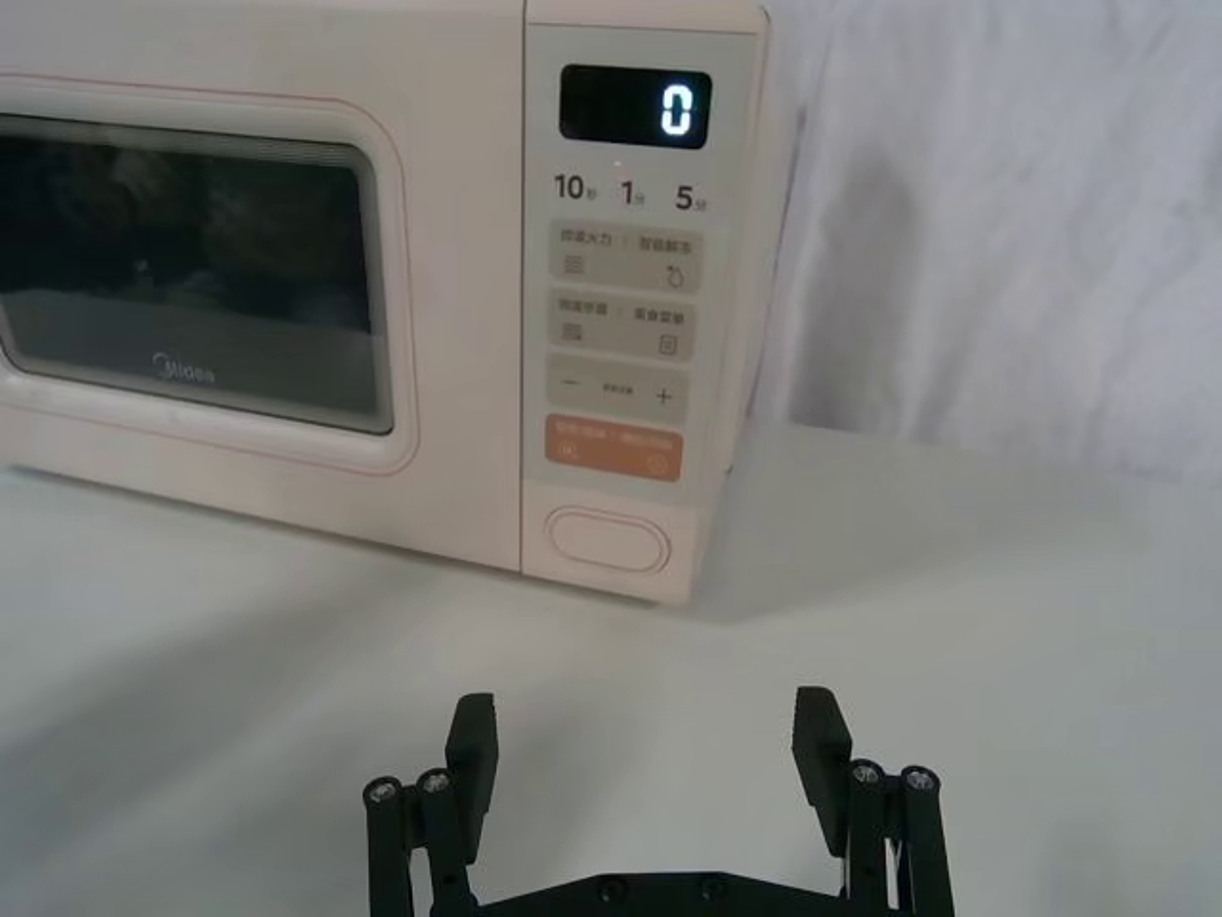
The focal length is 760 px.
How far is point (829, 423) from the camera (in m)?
0.649
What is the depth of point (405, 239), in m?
0.299
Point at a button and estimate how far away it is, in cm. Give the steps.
Pixel: (608, 541)
Edges: (544, 527), (668, 552)
Span in pixels = sqrt((668 - 544)^2 + (552 - 527)^2) = 126 px
Actual span: about 5.7 cm
Distance = focal length * actual span / span in pixels = 760 * 5.7 / 126 = 34.4 cm
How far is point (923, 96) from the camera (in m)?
0.531
